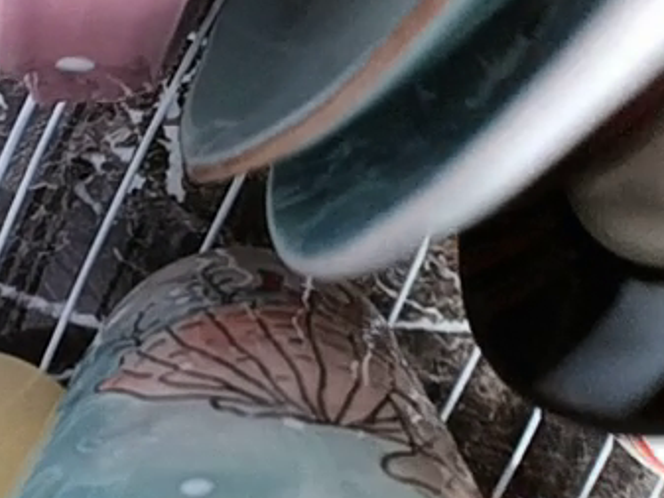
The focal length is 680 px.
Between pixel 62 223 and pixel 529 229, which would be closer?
pixel 529 229

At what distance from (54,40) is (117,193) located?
0.134 meters

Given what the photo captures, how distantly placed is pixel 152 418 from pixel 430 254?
156 mm

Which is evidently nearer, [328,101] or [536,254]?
[328,101]

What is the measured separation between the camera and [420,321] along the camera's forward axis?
0.230 m

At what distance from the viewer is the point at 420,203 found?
0.070 meters

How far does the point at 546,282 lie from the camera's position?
0.136 m

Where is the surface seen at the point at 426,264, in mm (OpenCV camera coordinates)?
(32, 5, 230)

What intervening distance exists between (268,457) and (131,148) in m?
0.166

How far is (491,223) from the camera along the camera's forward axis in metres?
0.169

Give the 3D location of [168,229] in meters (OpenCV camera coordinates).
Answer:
(-0.055, -0.007, 0.222)

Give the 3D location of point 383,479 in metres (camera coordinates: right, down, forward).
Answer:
(0.007, 0.028, 0.081)

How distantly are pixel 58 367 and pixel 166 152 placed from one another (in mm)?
84

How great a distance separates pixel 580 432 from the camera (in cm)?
23.7

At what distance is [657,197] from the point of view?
0.386ft

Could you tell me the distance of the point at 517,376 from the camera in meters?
0.118

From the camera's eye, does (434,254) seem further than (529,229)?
Yes

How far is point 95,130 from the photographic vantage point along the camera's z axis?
0.720 ft

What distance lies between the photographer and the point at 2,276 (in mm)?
216

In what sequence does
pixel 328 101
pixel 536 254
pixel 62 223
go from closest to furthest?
pixel 328 101
pixel 536 254
pixel 62 223

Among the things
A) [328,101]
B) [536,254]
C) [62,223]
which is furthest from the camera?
[62,223]

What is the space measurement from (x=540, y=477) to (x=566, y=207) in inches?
5.08
